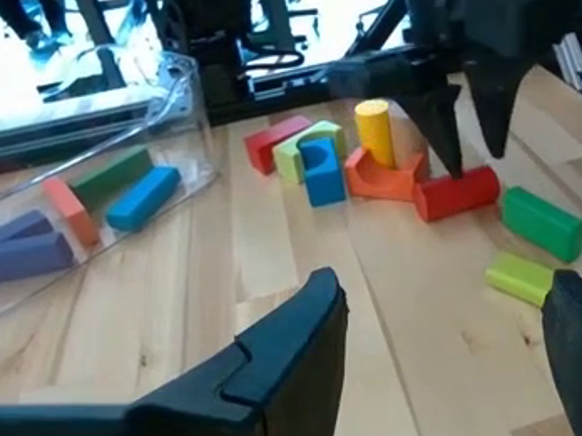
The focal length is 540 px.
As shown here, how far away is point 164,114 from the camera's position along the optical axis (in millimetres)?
471

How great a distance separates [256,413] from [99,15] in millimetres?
1965

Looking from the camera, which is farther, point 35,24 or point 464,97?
point 35,24

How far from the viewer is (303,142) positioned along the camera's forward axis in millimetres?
480

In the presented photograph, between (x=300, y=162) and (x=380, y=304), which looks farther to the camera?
(x=300, y=162)

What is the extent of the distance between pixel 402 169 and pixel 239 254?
0.143m

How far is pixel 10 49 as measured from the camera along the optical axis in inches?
164.86

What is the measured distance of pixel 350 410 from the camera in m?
0.290

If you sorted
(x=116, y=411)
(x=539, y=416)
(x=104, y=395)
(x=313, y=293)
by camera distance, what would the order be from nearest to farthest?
1. (x=116, y=411)
2. (x=313, y=293)
3. (x=539, y=416)
4. (x=104, y=395)

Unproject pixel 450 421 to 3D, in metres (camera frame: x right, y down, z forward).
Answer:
(0.081, 0.104, 0.268)

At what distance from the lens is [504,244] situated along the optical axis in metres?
0.363

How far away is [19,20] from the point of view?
12.871ft

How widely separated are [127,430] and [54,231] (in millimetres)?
454

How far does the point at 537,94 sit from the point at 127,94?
48.7 centimetres

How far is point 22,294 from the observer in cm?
44.1

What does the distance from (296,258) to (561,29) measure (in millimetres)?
235

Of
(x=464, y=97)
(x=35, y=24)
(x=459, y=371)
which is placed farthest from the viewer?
(x=35, y=24)

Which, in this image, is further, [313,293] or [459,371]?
[459,371]

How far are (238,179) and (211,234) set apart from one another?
3.17 inches

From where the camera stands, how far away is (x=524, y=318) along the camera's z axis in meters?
0.307

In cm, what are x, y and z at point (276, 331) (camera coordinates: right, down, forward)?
(-0.2, 1.6, 8.0)

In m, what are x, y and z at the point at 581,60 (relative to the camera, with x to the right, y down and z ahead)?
(0.307, -0.168, 0.527)

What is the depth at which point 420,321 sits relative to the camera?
0.326 meters
